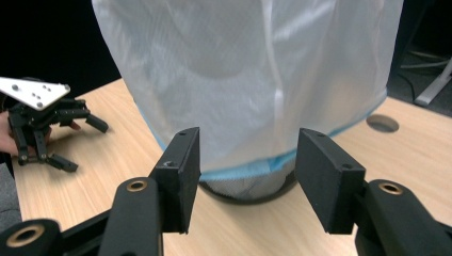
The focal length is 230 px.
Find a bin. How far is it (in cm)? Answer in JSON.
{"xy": [251, 80], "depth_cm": 15.5}
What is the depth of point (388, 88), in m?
1.573
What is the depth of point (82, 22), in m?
0.992
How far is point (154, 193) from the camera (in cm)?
6.4
